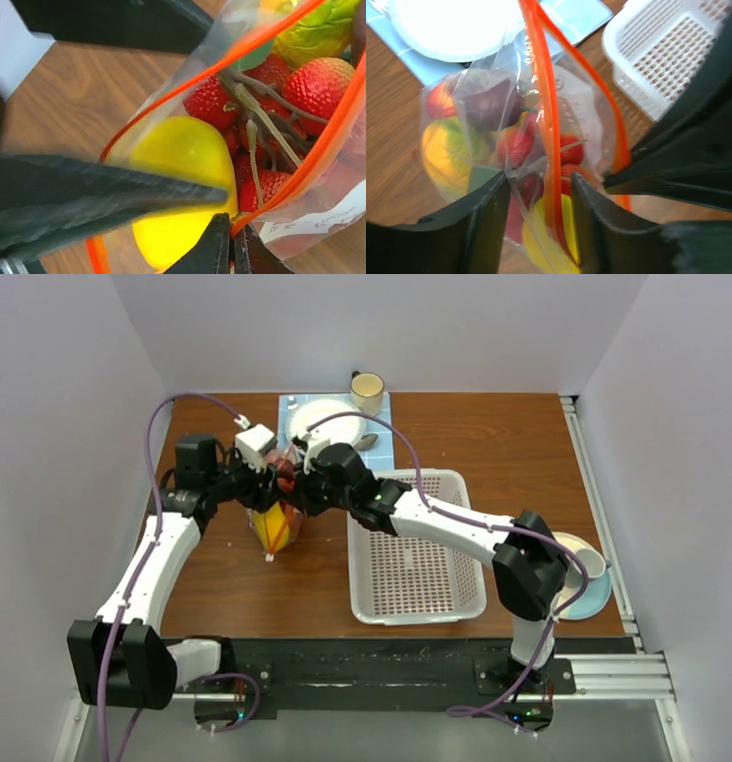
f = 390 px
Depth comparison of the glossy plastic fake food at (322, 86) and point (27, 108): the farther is point (27, 108).
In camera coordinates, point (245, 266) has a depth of nine centimetres.
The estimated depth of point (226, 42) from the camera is fifteen centimetres.
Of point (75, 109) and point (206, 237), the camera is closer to point (206, 237).
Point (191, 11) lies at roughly fourteen centimetres from the camera.
